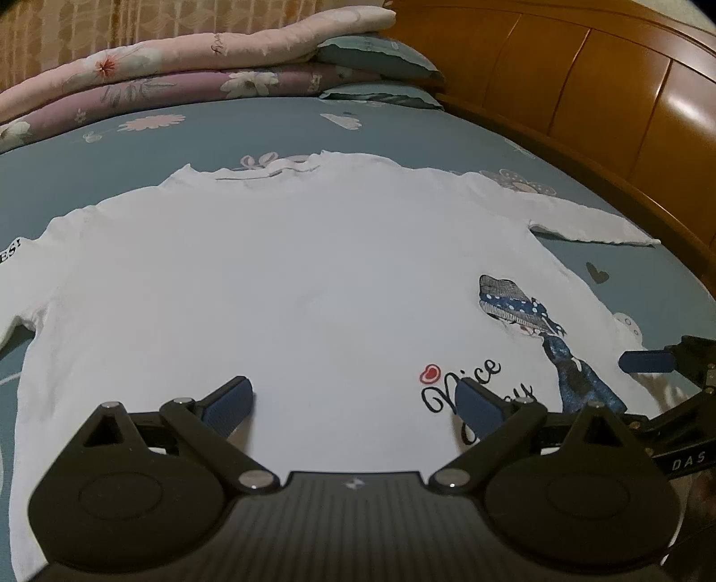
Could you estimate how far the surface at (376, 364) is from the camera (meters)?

0.177 m

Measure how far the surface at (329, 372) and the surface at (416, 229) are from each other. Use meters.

0.174 m

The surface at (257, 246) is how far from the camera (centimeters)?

24.1 cm

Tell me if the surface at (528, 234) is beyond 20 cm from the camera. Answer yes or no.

Yes

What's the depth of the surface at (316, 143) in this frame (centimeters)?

45.3 cm

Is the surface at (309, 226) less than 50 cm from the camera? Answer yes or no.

Yes

